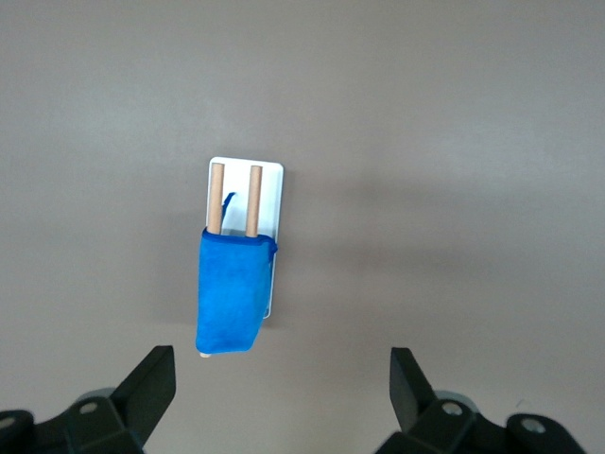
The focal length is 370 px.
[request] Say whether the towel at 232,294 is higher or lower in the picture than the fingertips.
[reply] Higher.
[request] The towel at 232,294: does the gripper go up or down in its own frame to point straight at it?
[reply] Down.
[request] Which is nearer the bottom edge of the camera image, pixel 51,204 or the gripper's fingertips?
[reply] The gripper's fingertips.
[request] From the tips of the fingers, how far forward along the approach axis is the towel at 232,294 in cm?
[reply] 28.3 centimeters.
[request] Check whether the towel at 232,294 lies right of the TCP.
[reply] No.
